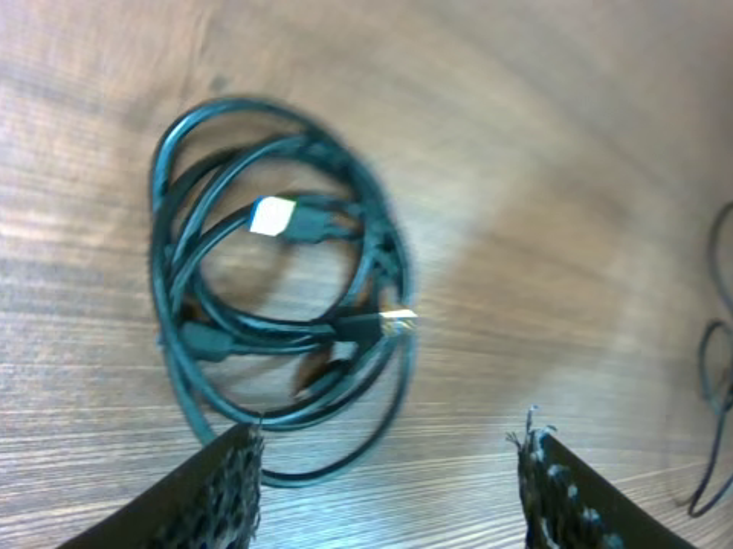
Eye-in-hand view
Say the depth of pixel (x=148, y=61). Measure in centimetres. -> Its depth is about 17.9 cm.
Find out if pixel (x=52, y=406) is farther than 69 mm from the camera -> Yes
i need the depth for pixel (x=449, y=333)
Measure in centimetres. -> It's roughly 28.3 cm from the lens.
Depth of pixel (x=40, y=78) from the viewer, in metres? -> Roughly 0.161 m.
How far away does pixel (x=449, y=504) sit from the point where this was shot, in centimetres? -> About 29.8 cm.
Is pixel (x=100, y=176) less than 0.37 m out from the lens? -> Yes
